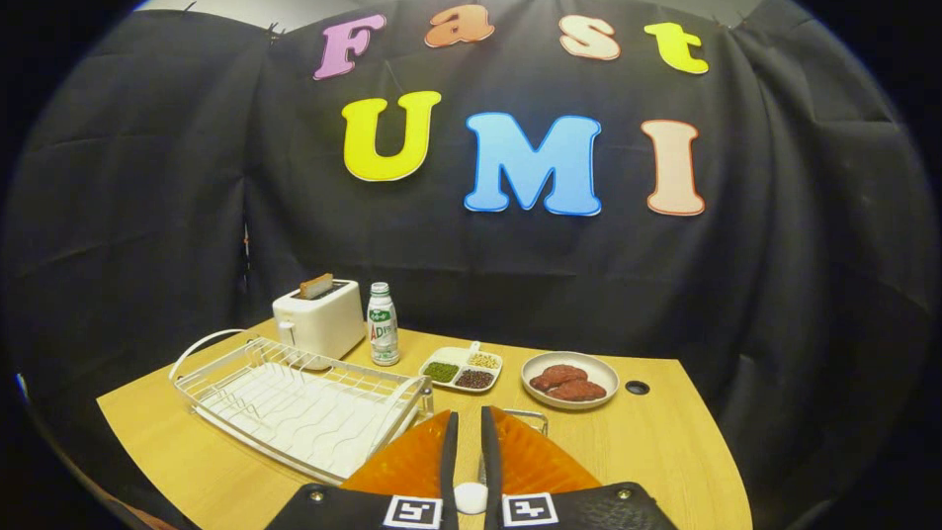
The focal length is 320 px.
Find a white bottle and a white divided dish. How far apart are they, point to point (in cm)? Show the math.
White bottle: pixel (384, 324), depth ≈ 62.7 cm
White divided dish: pixel (462, 370), depth ≈ 63.6 cm
Gap in the image plane ≈ 18.9 cm
Depth gap = 63.6 - 62.7 = 0.9 cm
Distance = √(gap in the image plane² + depth gap²) = √(18.9² + 0.9²) = 18.9 cm
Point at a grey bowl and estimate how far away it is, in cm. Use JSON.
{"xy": [570, 380], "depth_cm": 60.1}
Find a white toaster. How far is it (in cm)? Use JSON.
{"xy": [320, 318], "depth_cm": 58.2}
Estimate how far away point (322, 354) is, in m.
0.588
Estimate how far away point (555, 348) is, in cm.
84.6
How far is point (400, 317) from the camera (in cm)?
91.1
